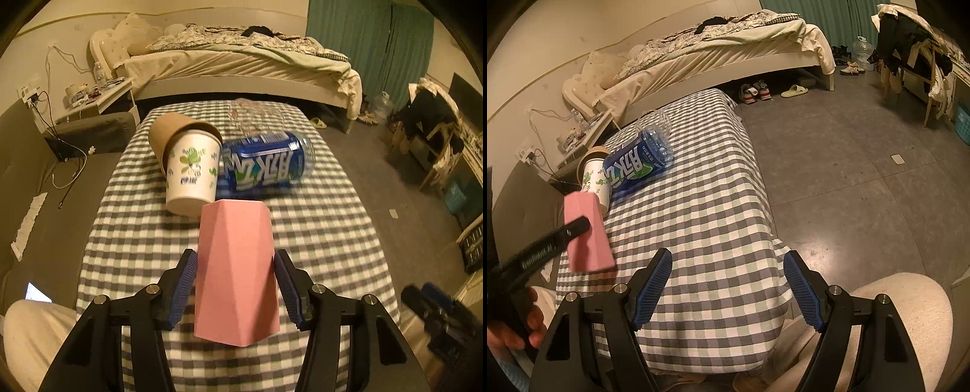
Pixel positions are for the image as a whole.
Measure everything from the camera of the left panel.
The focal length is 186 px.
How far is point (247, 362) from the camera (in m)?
0.125
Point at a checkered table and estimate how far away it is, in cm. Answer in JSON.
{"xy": [332, 241], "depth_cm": 20.4}
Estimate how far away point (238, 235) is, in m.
0.104
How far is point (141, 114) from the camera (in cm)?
122.0
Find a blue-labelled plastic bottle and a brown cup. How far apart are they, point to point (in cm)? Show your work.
Blue-labelled plastic bottle: pixel (268, 162), depth ~ 20.2 cm
Brown cup: pixel (172, 132), depth ~ 18.5 cm
Difference across the image ~ 11.2 cm
Depth difference = 20.2 - 18.5 = 1.7 cm
Distance = sqrt(difference across the image**2 + depth difference**2) = sqrt(11.2**2 + 1.7**2) = 11.3 cm
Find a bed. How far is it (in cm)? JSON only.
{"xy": [242, 66], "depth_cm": 101.5}
